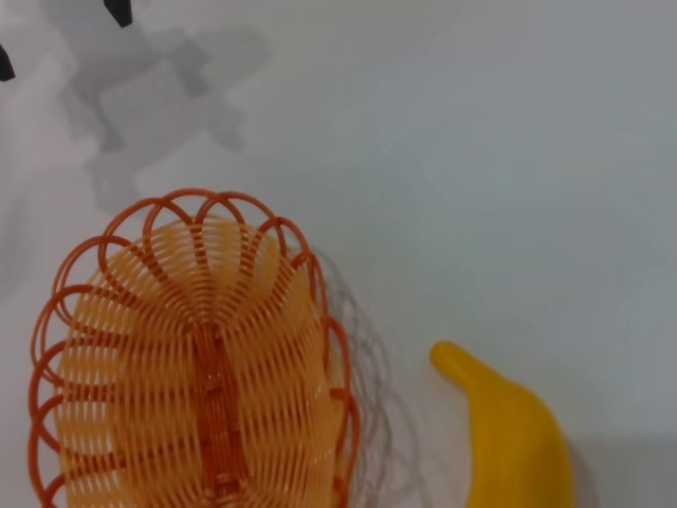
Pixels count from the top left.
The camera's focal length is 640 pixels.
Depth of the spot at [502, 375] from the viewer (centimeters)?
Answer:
~28.0 centimeters
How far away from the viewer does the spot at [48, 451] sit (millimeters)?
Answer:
~295 millimeters
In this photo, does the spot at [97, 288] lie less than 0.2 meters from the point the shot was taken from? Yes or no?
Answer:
No
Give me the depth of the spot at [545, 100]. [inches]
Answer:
~14.8 inches
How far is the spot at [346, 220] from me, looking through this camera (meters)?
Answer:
~0.345 meters
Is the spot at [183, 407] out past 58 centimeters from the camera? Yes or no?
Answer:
No
